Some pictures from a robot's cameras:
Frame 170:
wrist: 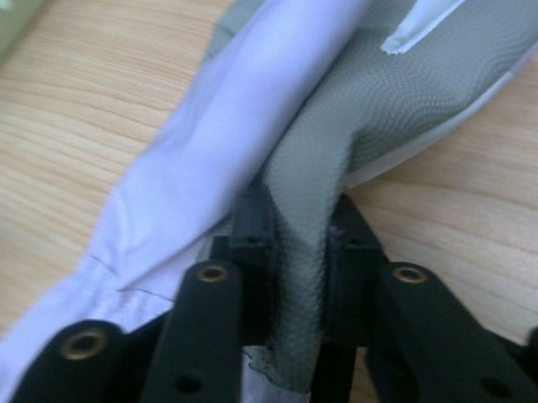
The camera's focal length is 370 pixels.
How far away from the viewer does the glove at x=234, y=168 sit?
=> 0.09 m.
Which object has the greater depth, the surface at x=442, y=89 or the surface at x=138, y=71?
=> The surface at x=138, y=71.
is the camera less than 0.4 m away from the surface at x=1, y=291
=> Yes.
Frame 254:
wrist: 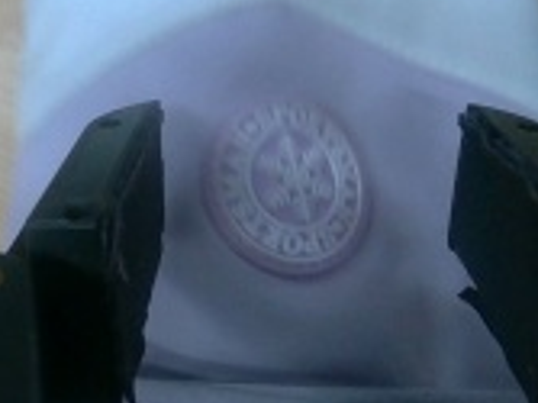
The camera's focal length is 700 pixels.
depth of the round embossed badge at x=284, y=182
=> 0.10 m.
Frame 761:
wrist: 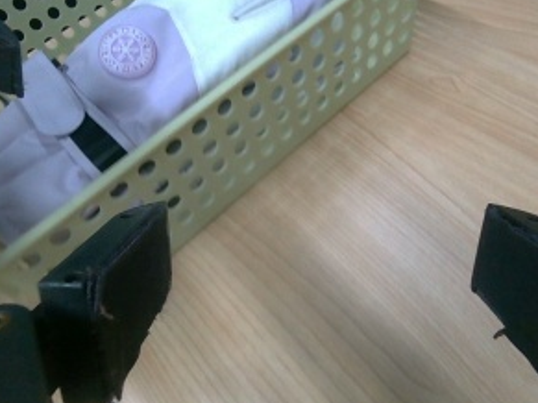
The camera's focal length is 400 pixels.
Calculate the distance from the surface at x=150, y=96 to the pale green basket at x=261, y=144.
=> 0.06 m.
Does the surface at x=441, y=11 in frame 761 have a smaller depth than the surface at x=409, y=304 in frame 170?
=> No.
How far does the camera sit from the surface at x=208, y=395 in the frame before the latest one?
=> 0.11 m.
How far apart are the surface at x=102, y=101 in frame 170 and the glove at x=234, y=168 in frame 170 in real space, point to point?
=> 0.14 m.
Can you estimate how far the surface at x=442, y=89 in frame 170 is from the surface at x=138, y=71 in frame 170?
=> 0.16 m.
